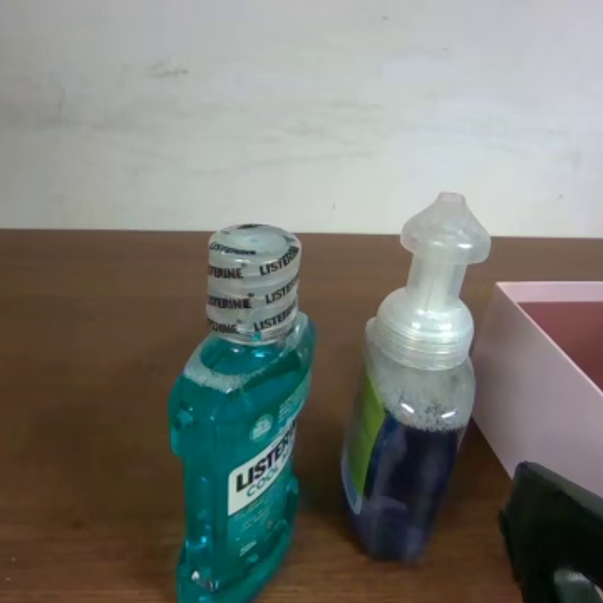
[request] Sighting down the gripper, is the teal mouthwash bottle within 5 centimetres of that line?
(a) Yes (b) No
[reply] a
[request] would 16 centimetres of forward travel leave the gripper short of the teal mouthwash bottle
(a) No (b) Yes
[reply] a
